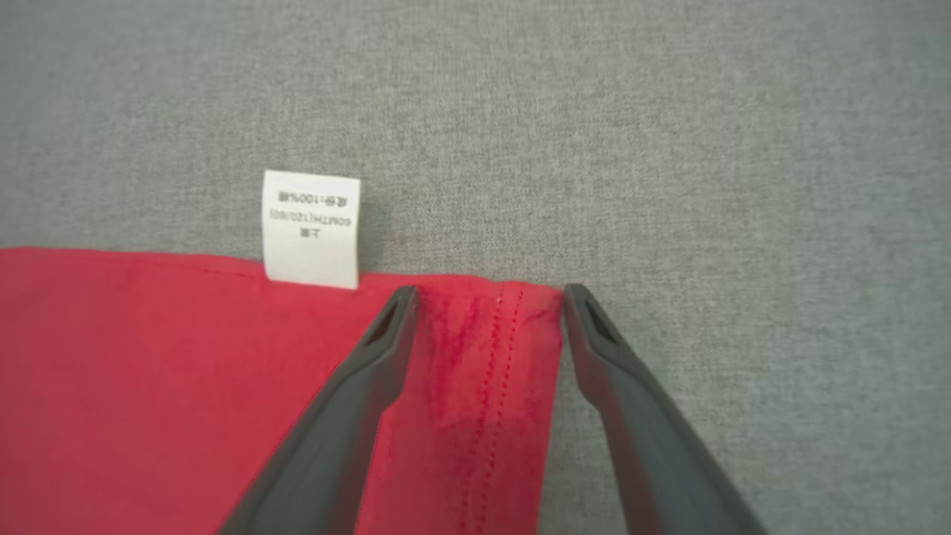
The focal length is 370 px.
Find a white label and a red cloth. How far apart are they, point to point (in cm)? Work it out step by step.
White label: pixel (312, 201), depth ≈ 9.7 cm
Red cloth: pixel (169, 354), depth ≈ 11.7 cm
Difference in the image plane ≈ 7.4 cm
Depth difference = 11.7 - 9.7 = 2.0 cm
Total distance = sqrt(difference in the image plane^2 + depth difference^2) = sqrt(7.4^2 + 2.0^2) = 7.7 cm
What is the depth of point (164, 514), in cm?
11.0
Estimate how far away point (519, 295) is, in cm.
10.6
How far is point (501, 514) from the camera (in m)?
0.100
